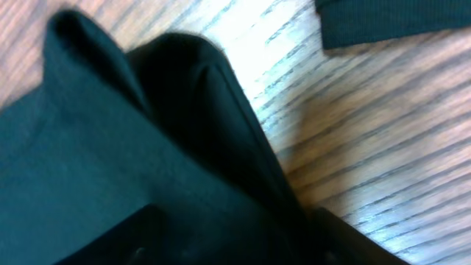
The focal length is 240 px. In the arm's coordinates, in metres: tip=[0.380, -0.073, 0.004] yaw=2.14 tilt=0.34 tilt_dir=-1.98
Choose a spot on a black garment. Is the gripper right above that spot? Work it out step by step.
Black garment: at (133, 140)
Spot straight below the gripper: (235, 213)
Gap right in the image ≈ -0.047 m
Gap up in the image ≈ 0.029 m
Image right, in the arm's axes = (cos(yaw), sin(yaw)) = (cos(2.14), sin(2.14)) = (-0.539, 0.842)
Image up, in the arm's axes = (-sin(yaw), cos(yaw)) = (-0.842, -0.539)
Move = gap right × image right + gap up × image up = -0.047 × (-0.539, 0.842) + 0.029 × (-0.842, -0.539) = (0.001, -0.055) m
Goal = tip + move = (0.380, -0.073) + (0.001, -0.055) = (0.381, -0.128) m
Length of the move = √(0.001² + (-0.055)²) = 0.055 m
Lined up (within 0.02 m)? 0.055 ≥ 0.02, so no
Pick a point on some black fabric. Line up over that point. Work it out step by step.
Black fabric: at (358, 21)
Spot straight below the gripper: (235, 213)
Gap right in the image ≈ 0.042 m
Gap up in the image ≈ 0.074 m
Image right, in the arm's axes = (cos(yaw), sin(yaw)) = (cos(2.14), sin(2.14)) = (-0.539, 0.842)
Image up, in the arm's axes = (-sin(yaw), cos(yaw)) = (-0.842, -0.539)
Move = gap right × image right + gap up × image up = 0.042 × (-0.539, 0.842) + 0.074 × (-0.842, -0.539) = (-0.085, -0.005) m
Goal = tip + move = (0.380, -0.073) + (-0.085, -0.005) = (0.295, -0.078) m
Length of the move = √((-0.085)² + (-0.005)²) = 0.085 m
Already lined up (within 0.02 m)? 0.085 ≥ 0.02, so no
